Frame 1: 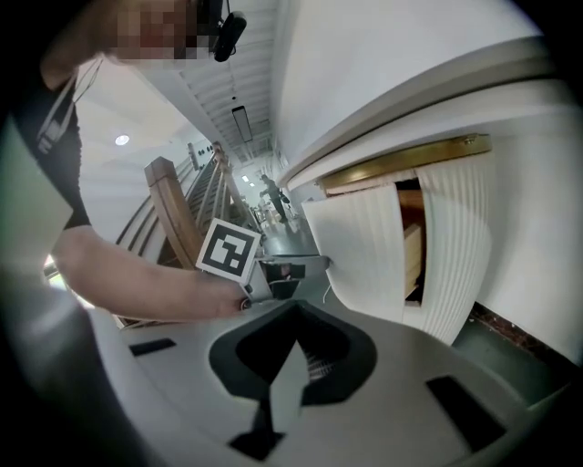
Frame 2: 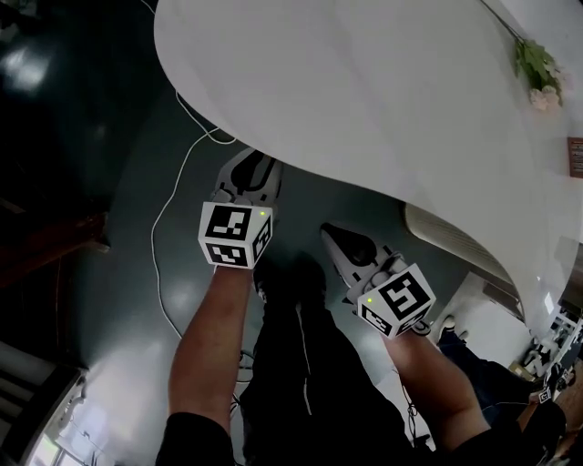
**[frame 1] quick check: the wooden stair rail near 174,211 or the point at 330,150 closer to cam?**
point at 330,150

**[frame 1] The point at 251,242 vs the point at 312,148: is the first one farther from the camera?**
Yes.

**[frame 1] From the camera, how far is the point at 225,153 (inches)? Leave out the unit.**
111.8

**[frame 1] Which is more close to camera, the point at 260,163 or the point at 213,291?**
point at 213,291

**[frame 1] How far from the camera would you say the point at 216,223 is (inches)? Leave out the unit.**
6.1

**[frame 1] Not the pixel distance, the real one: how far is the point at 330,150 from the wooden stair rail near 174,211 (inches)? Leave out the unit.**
37.4

